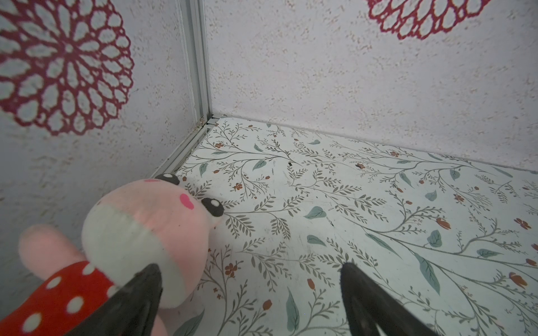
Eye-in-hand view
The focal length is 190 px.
Relative to my fingers, the plush toy is on my left.
